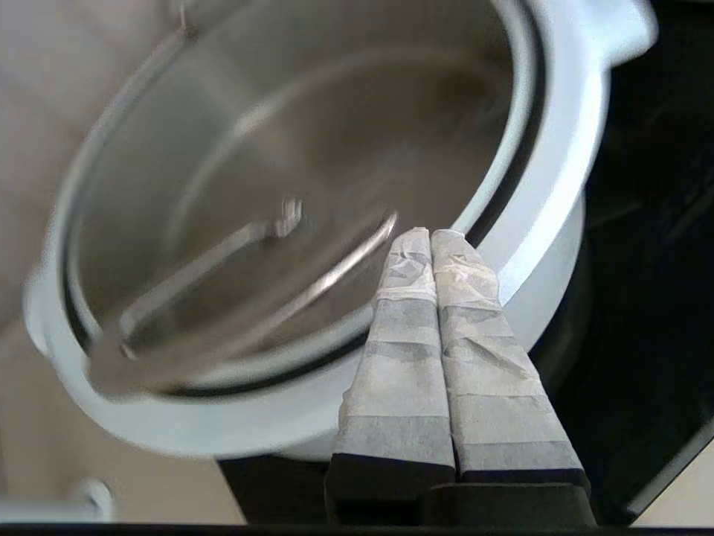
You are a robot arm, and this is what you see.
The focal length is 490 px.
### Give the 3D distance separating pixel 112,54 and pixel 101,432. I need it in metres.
about 0.303 m

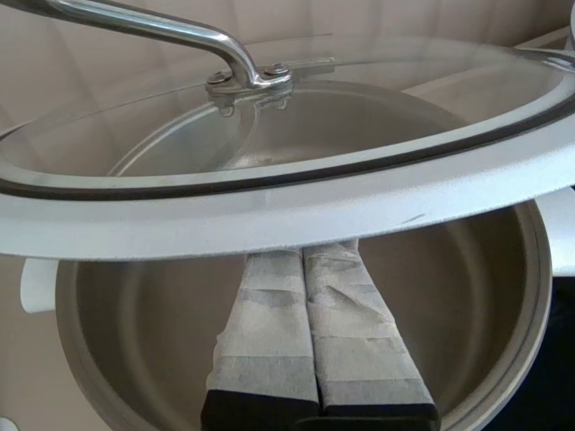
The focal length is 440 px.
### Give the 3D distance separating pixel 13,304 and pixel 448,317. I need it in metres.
about 0.407 m

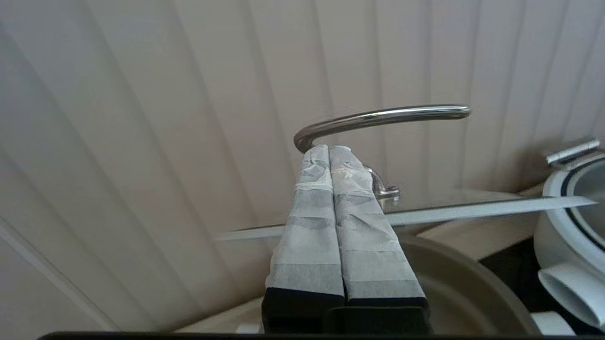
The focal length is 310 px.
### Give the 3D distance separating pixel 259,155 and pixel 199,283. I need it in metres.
about 0.251 m

